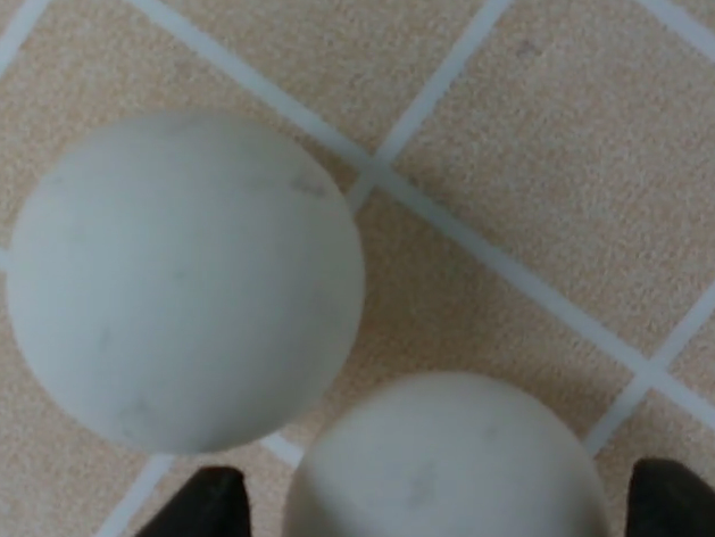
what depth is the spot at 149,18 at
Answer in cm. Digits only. 14
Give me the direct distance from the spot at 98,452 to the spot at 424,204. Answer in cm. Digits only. 6
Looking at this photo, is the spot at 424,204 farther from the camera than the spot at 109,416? Yes.
